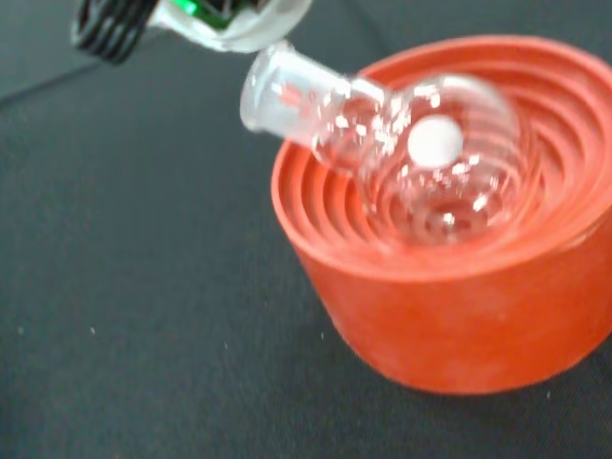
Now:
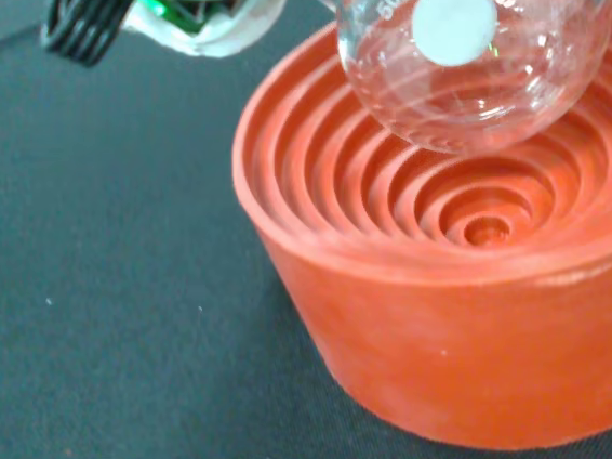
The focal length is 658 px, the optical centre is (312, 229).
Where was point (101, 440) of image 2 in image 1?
[144, 448]
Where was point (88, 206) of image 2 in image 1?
[122, 245]
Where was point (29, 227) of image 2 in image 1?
[72, 264]
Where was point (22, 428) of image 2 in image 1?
[77, 438]
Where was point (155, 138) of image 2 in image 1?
[178, 184]
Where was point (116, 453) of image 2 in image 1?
[157, 458]
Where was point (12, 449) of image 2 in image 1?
[70, 456]
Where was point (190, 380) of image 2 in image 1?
[216, 400]
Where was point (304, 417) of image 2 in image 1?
[308, 431]
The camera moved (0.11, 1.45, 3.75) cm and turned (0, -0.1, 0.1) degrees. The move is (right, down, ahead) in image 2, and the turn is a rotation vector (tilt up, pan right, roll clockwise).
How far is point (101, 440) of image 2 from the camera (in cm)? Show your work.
Match in image 1: (144, 448)
Lens distortion: small
With the camera's turn undone = (144, 448) rotated by (0, 0.1, -0.1) degrees = (146, 448)
Disparity in x = 146 − 101 = 45 px
Pixels from centre = 146 − 312 = -166 px
Depth = (focal length × move right − pixels from centre × move ahead) ÷ disparity = (658 × 0.11 − (-166) × 3.75) ÷ 45 = (72.38 − (-622.5)) ÷ 45 = 694.88 ÷ 45 = 15.4 cm
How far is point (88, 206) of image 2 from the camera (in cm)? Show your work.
Match in image 1: (122, 245)
Lens distortion: small
With the camera's turn undone = (122, 245) rotated by (0, 0.1, -0.1) degrees = (123, 245)
Disparity in y = 245 − 206 = 39 px
Pixels from centre = 245 − 229 = 16 px
Depth = (focal length × move down − pixels from centre × move ahead) ÷ disparity = (658 × 1.45 − 16 × 3.75) ÷ 39 = (954.1 − 60) ÷ 39 = 894.1 ÷ 39 = 22.9 cm
